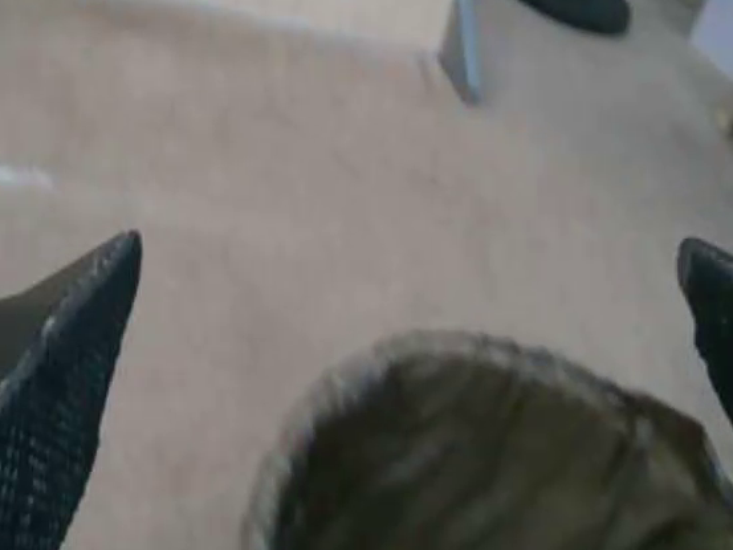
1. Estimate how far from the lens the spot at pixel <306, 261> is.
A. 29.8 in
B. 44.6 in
A
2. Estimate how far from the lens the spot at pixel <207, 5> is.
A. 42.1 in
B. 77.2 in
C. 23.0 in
A
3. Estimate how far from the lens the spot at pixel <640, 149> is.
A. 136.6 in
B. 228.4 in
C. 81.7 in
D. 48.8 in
D
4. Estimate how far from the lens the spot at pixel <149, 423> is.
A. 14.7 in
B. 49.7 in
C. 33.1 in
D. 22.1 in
D
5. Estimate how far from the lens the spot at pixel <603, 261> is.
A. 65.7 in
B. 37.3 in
B
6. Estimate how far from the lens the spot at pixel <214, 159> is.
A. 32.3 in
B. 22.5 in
A
